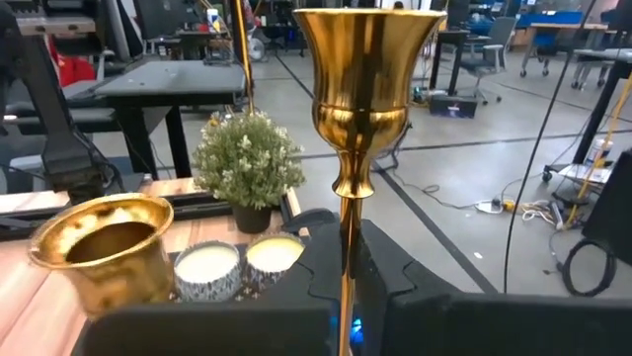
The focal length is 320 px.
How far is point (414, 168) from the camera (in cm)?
273.6
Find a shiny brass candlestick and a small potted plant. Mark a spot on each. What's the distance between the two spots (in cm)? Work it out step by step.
Shiny brass candlestick: at (365, 41), depth ≈ 7.8 cm
Small potted plant: at (247, 163), depth ≈ 48.5 cm
Offset across the image ≈ 11.3 cm
Depth offset = 48.5 - 7.8 = 40.7 cm
Total distance = √(offset across the image² + depth offset²) = √(11.3² + 40.7²) = 42.2 cm
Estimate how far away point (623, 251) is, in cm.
170.1
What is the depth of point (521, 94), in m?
4.964
